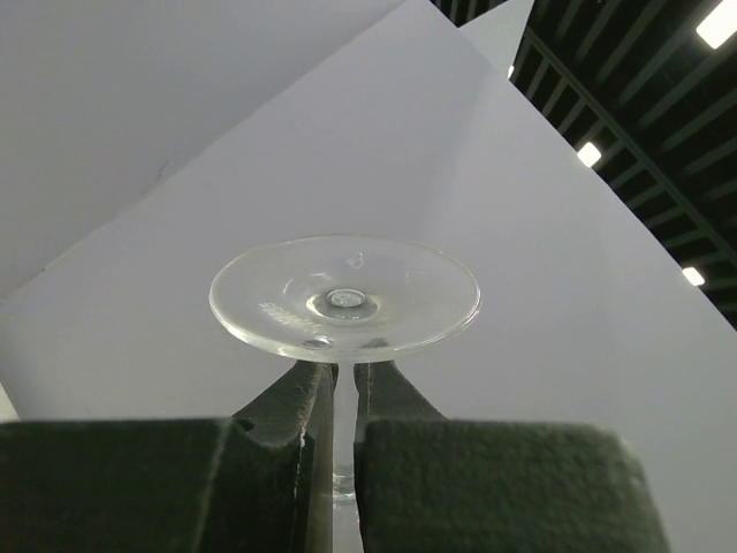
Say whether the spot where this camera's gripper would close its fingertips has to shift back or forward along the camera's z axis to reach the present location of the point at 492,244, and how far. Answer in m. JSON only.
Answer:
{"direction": "forward", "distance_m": 0.525}

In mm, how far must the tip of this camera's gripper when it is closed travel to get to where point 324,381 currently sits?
50

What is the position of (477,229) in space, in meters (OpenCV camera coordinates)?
(0.158, -0.079, 0.680)

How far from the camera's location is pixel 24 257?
0.72 metres

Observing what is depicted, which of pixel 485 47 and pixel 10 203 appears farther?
pixel 485 47

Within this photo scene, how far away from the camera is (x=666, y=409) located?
614 mm

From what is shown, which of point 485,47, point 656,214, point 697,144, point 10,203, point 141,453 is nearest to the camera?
point 141,453

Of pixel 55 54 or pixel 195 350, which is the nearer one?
pixel 55 54

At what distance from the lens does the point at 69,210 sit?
0.69 meters

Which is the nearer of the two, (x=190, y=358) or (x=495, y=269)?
(x=495, y=269)

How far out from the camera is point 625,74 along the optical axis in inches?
83.71

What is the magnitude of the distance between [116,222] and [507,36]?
36.64 inches

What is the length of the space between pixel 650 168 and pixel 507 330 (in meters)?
2.14

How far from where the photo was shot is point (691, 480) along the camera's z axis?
602mm

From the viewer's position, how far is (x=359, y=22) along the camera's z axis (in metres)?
0.74

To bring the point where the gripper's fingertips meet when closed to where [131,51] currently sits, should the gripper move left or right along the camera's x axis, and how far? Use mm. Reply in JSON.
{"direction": "left", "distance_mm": 282}

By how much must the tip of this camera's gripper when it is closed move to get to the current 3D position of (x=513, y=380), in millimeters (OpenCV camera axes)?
(208, 122, 496)

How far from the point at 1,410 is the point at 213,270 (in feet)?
1.23

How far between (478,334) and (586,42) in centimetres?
214.6

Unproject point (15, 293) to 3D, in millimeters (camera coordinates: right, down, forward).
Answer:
(-617, 19, 771)

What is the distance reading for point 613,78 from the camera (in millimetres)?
2210

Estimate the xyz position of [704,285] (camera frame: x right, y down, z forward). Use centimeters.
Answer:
(190.4, 1.7, 255.9)

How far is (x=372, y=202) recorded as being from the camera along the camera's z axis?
27.95 inches

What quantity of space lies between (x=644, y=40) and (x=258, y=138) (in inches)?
77.29

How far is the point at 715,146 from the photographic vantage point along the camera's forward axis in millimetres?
1947

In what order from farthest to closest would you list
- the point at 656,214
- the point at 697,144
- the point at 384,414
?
the point at 656,214
the point at 697,144
the point at 384,414

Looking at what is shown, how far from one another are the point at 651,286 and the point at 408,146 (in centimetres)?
41.2
